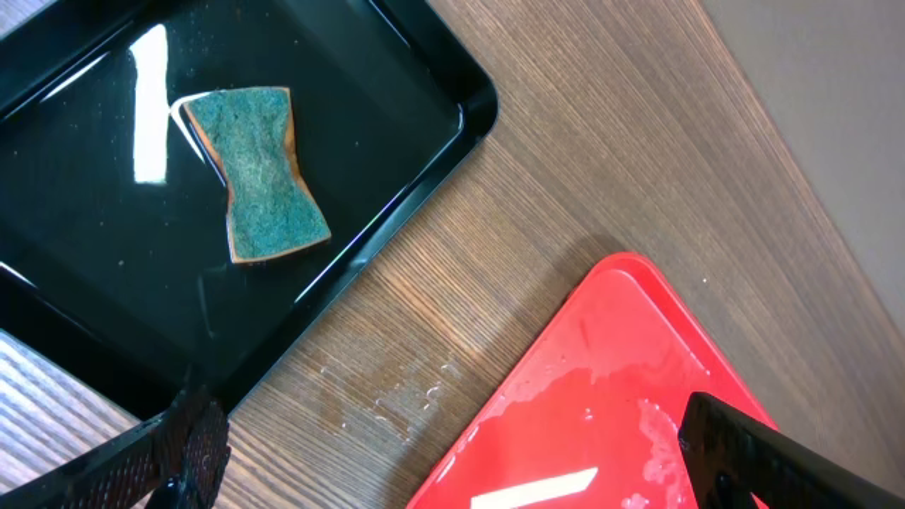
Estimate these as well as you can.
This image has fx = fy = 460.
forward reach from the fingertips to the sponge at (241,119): 17.4 centimetres
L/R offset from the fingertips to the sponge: 11.0 centimetres to the left
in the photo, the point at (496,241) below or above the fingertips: above
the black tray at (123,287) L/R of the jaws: left
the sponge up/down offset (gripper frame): 3.1 centimetres up
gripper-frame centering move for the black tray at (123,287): 17.9 centimetres to the left, 5.3 centimetres down
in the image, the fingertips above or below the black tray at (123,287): below
